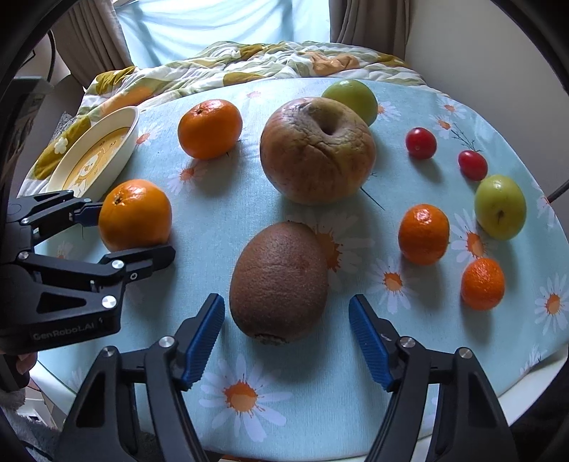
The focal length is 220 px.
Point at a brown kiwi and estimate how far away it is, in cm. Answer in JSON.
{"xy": [279, 281], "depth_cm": 9.5}
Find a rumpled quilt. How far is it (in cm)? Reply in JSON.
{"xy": [249, 68], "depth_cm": 67.1}
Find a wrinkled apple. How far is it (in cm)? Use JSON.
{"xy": [317, 153], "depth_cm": 10.0}
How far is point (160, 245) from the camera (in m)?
0.125
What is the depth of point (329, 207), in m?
0.150
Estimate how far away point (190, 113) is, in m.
0.147
